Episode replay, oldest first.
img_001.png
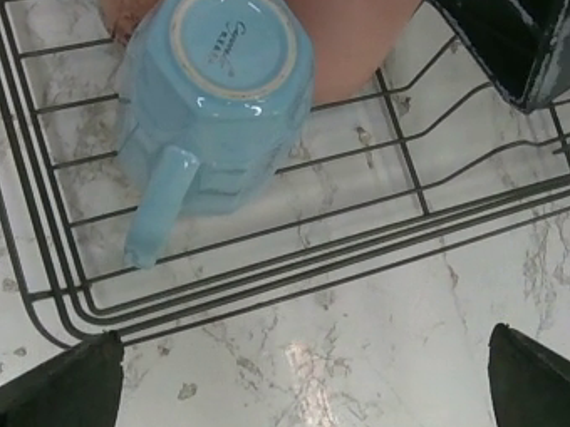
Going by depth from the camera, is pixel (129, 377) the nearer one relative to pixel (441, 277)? Yes
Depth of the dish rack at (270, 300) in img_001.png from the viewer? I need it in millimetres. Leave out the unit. 366
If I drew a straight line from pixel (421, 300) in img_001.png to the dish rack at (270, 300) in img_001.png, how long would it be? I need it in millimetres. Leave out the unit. 92
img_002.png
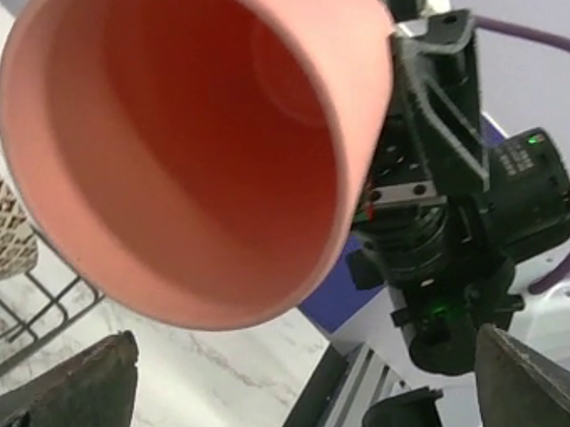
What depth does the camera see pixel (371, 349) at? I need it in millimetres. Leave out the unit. 859
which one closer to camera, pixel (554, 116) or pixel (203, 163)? pixel (203, 163)
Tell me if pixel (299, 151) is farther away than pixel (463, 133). No
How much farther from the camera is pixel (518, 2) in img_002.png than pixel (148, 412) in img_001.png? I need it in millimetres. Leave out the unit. 377
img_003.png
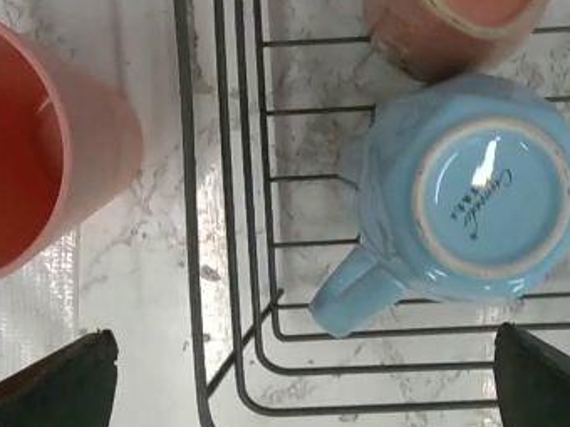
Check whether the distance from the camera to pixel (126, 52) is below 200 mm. No
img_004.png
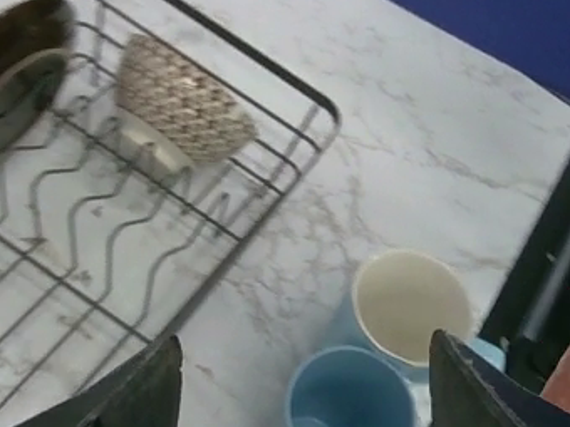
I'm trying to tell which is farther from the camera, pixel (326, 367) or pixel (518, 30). pixel (518, 30)
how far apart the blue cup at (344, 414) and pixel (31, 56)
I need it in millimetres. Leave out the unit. 304
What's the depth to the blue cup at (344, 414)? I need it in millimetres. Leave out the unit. 435
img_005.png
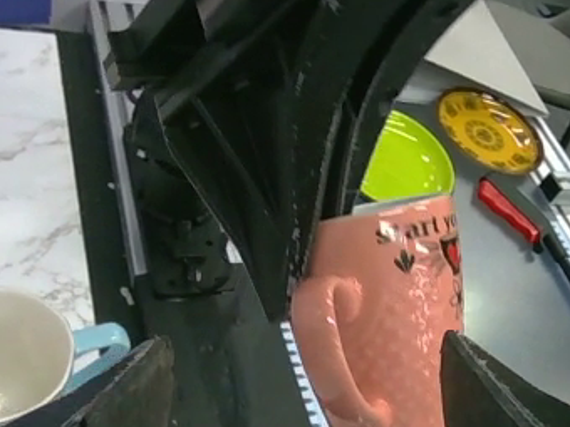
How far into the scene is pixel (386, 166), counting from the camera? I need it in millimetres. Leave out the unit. 718
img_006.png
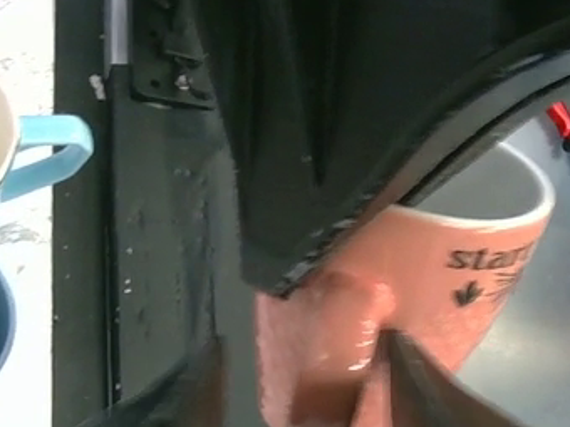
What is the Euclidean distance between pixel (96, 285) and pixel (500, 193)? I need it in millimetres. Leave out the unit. 287
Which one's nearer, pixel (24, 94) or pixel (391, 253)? pixel (391, 253)
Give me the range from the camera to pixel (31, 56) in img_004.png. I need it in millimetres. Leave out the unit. 417
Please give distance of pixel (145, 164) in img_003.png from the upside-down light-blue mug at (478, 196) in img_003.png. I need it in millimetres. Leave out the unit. 188
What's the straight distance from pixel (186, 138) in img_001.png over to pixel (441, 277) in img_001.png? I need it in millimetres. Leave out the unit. 204
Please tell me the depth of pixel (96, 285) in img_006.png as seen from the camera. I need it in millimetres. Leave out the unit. 396
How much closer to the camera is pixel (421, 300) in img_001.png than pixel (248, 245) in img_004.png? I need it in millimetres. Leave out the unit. 135
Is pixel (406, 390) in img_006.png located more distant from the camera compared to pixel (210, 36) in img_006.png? No
